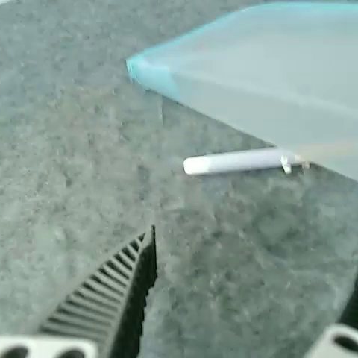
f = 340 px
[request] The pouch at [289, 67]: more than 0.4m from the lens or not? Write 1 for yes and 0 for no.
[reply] 0
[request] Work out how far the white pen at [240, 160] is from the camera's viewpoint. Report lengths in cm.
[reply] 20.1cm
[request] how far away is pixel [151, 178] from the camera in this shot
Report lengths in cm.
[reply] 21.2cm
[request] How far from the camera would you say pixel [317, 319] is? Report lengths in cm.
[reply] 16.6cm
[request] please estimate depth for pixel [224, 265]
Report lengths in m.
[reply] 0.184m
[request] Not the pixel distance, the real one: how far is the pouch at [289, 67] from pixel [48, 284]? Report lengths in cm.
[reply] 20.4cm
